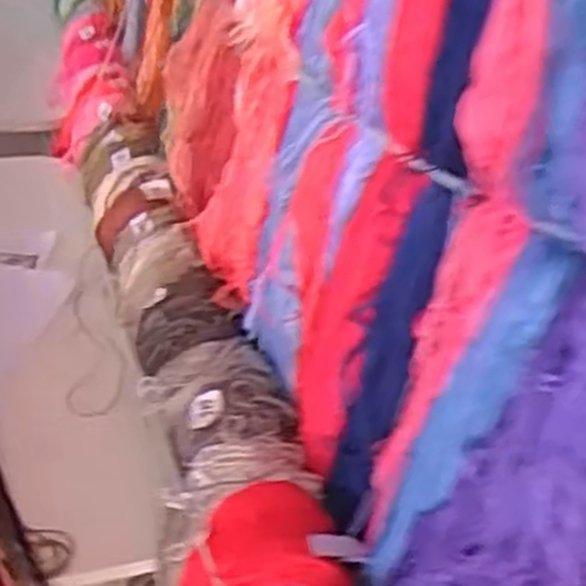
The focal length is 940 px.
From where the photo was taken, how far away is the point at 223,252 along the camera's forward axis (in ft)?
2.105

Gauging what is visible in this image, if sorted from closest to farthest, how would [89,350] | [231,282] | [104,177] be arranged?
[231,282], [89,350], [104,177]

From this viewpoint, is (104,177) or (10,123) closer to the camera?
(104,177)

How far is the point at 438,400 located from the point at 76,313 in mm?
421

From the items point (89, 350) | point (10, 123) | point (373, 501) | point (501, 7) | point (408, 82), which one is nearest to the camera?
point (501, 7)

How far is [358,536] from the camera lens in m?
0.458

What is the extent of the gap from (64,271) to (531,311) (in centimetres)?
53.2

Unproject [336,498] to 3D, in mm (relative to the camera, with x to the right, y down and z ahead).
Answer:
(22, 104, 484)

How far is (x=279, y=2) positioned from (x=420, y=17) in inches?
6.28

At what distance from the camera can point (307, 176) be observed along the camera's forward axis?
0.504m

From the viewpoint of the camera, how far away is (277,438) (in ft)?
1.712

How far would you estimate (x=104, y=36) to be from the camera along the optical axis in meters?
1.108

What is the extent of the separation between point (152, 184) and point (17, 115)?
16.36 inches

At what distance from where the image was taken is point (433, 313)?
0.391m

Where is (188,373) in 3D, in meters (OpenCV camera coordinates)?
(-0.065, 0.050, 0.583)

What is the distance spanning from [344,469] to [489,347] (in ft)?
0.441

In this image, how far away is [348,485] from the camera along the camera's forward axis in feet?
1.572

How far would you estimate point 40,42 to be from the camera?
130.5 centimetres

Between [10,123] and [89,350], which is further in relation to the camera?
[10,123]

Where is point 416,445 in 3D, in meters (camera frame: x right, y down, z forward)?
(0.054, 0.067, 0.422)

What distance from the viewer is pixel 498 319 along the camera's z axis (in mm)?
371

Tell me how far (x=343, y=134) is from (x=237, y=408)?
168 millimetres

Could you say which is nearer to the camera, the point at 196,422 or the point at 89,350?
the point at 196,422
